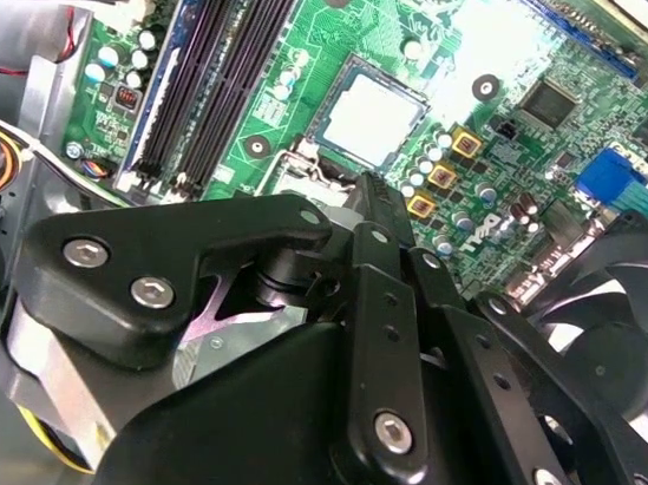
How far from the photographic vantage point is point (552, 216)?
0.748 feet

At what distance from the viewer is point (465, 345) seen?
0.305 feet

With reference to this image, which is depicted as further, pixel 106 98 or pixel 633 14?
pixel 106 98

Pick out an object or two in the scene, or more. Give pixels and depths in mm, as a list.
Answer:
- black fan [636,333]: 153 mm

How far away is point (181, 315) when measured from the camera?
0.240 ft

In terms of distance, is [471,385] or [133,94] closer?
[471,385]

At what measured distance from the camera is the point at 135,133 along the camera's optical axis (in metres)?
0.182

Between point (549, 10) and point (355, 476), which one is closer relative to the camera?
point (355, 476)

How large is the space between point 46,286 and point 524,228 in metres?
0.225

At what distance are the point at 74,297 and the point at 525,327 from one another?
0.341ft

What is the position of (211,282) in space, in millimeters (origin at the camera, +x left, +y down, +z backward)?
(24, 9, -103)

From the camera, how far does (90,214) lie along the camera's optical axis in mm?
82

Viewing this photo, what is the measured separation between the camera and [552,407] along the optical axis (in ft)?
0.347

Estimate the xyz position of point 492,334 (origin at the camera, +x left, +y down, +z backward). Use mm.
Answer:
(-37, 20, -101)

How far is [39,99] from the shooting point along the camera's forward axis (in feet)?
0.698

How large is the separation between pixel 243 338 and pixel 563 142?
0.566ft

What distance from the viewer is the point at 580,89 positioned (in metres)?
0.199

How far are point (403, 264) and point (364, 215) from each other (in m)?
0.027
